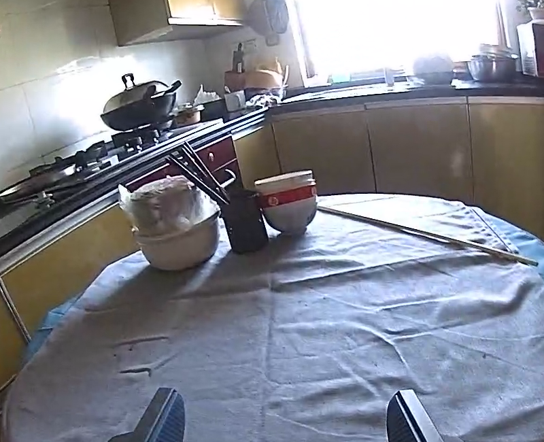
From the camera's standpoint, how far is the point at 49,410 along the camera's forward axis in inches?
17.58

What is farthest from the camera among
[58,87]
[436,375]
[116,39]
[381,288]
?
[116,39]

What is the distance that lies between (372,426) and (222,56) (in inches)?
92.61

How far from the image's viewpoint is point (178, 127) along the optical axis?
5.511 feet

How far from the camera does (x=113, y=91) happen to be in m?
1.737

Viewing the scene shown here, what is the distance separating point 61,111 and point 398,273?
1.442 metres

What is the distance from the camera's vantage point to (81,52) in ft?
5.096

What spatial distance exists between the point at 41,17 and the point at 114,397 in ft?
5.084

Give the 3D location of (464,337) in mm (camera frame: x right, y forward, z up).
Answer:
(223, 433, -129)

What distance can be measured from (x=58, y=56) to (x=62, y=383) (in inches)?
55.99

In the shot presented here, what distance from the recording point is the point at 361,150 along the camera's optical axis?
1745 millimetres

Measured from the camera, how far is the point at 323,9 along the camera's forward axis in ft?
7.036

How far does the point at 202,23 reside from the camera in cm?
184.7

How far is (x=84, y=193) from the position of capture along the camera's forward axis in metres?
0.916

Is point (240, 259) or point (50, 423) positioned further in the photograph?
point (240, 259)

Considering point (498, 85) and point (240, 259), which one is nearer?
point (240, 259)

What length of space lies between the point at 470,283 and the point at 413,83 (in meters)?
1.410

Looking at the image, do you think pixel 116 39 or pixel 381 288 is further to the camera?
pixel 116 39

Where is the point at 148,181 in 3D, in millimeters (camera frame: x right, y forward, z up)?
(-340, 1124, 114)

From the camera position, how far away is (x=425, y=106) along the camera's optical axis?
1582 millimetres

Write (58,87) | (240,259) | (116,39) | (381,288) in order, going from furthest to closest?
1. (116,39)
2. (58,87)
3. (240,259)
4. (381,288)

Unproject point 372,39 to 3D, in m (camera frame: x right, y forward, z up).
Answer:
(0.542, 2.119, 1.022)

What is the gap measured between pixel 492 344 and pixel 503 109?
1362 millimetres
